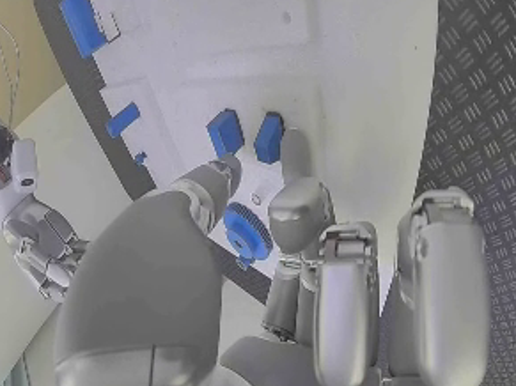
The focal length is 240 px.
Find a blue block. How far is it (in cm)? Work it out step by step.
Pixel: (227, 137)
Endpoints: (209, 137), (240, 128)
Size in the image = √((240 - 209)² + (137 - 128)²) = 32 px
Actual size ≈ 2.0 cm
Depth = focal length × actual size / size in the image = 240 × 2.0 / 32 = 15.0 cm
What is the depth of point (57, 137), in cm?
127.2
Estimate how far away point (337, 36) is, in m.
0.090
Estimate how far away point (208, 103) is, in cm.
16.8
